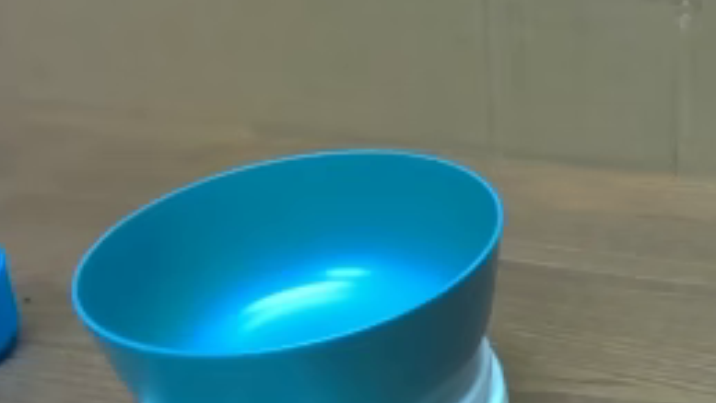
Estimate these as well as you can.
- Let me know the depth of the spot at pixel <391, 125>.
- 74.4cm
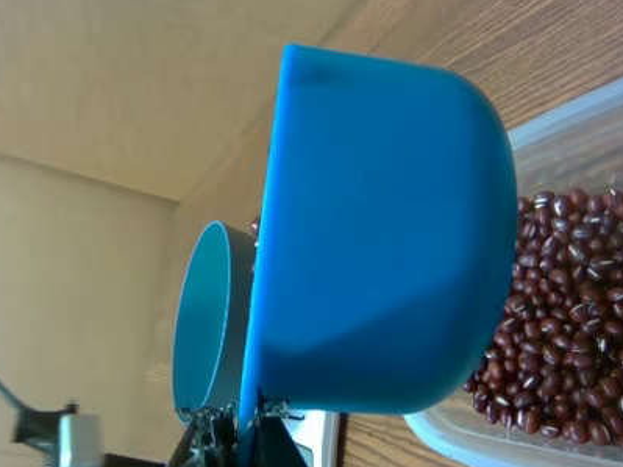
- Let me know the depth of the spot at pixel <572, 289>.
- 20.0cm
